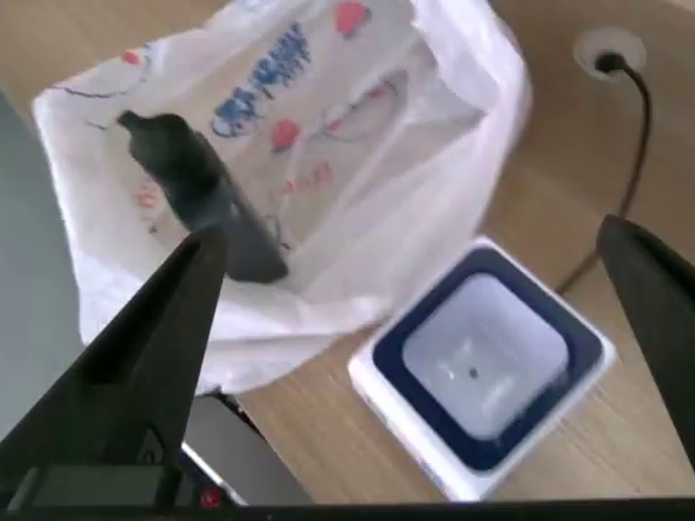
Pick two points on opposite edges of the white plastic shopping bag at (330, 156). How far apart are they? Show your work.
Real size ≈ 29.9 cm
Edge pixels: (75, 271), (523, 70)
Size in the image = √((523 - 75)² + (271 - 70)²) = 491 px
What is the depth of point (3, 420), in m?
1.10
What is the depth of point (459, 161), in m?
0.34
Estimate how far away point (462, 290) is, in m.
0.24
